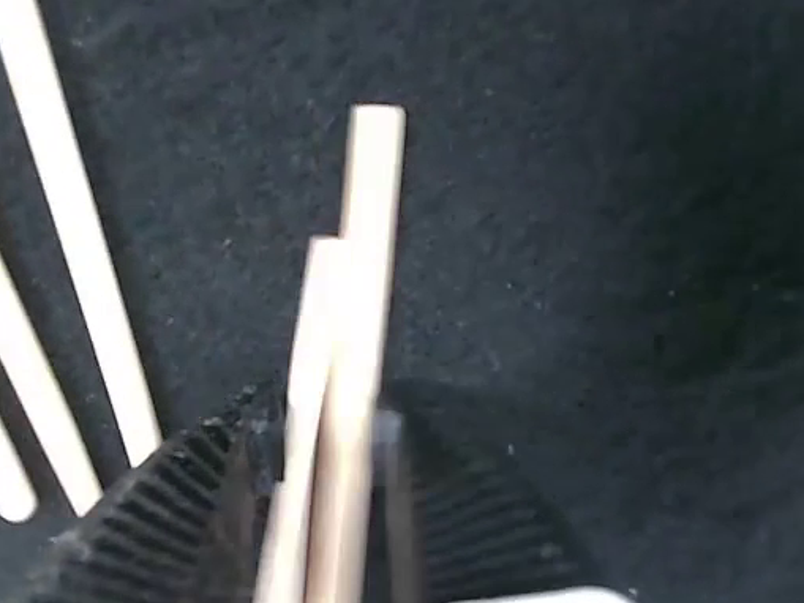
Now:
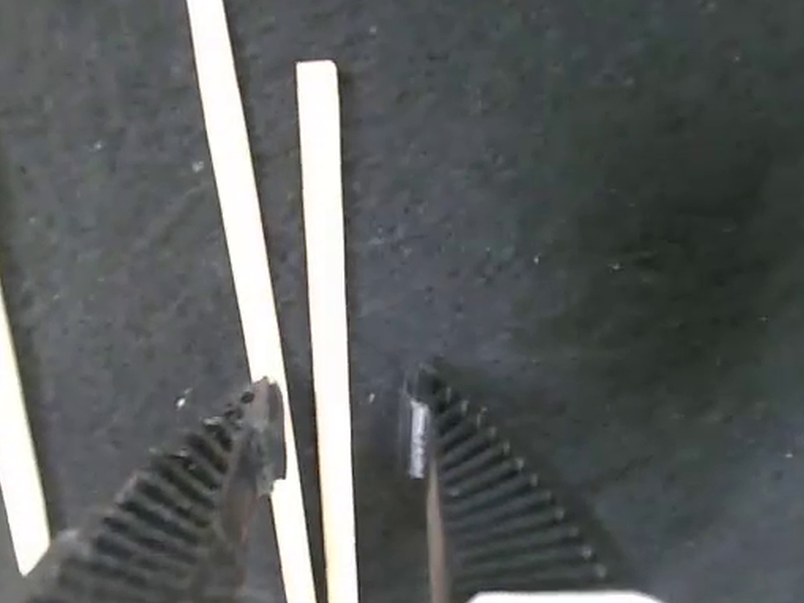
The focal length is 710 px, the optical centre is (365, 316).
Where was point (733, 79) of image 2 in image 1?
out of view
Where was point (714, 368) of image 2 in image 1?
out of view
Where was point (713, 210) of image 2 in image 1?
out of view
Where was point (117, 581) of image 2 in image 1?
on the gripper
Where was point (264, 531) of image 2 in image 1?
hidden
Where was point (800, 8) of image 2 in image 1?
out of view
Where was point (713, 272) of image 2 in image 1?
out of view
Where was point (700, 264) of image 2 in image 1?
out of view
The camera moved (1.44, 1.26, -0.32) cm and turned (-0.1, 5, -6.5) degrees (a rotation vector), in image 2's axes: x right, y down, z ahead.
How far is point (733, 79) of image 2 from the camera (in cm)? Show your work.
Match in image 1: out of view, so can't triangulate
Depth ≈ 11.3 cm
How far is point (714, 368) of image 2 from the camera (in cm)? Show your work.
Match in image 1: out of view, so can't triangulate
Depth ≈ 13.5 cm
